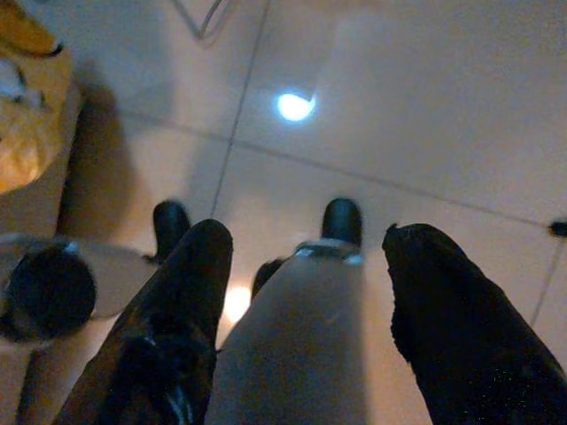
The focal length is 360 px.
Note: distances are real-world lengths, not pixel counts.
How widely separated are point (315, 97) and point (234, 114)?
5.77 inches

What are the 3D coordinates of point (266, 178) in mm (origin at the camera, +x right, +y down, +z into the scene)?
(-31, -54, 642)

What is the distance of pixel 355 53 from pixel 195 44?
280mm

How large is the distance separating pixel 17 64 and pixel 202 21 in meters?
0.307

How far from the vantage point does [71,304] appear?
1.063 feet

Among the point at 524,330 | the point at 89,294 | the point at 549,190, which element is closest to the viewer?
the point at 524,330

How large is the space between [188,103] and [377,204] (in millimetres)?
382

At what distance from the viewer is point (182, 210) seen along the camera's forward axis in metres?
0.663

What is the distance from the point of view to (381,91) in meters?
0.597

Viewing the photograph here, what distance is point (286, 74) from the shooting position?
618 mm

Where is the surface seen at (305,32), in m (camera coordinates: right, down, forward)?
(0.036, -0.297, 0.602)

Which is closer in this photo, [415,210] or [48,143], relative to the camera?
[48,143]

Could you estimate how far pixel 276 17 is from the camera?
1.987 feet

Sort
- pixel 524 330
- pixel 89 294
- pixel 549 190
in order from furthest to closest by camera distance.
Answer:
1. pixel 549 190
2. pixel 89 294
3. pixel 524 330

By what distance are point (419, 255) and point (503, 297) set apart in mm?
19

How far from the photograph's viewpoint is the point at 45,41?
1.561ft

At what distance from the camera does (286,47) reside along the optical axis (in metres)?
0.611

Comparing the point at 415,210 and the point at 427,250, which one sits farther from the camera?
the point at 415,210

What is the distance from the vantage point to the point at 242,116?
0.634m

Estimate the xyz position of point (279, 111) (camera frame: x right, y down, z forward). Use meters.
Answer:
(-0.008, -0.170, 0.628)

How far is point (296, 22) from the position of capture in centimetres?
60.3

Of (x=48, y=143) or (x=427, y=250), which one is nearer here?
(x=427, y=250)

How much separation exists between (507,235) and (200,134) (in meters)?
0.553
